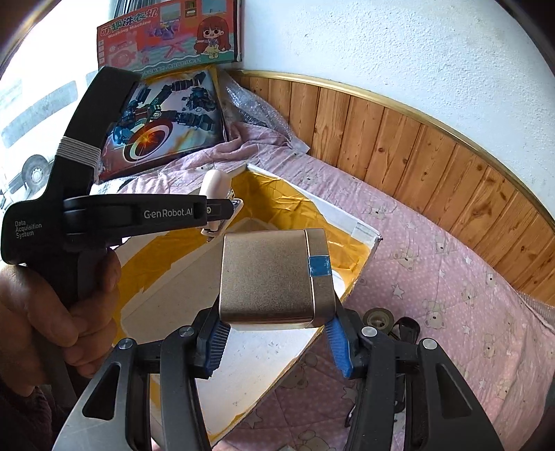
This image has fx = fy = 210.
From the viewpoint of this photo, the spot at (263, 135) is 595 mm away.
Seen from the camera, the spot at (382, 95) lies at a depth of 367 mm.
The image puts the spot at (348, 160) at a depth of 535 mm.
When the spot at (461, 228) and the spot at (195, 256) are compared by camera distance, the farther is the spot at (461, 228).
The spot at (205, 73) lies at roughly 515 mm from the camera.
Measured from the camera, the spot at (159, 119) is 490 mm away.
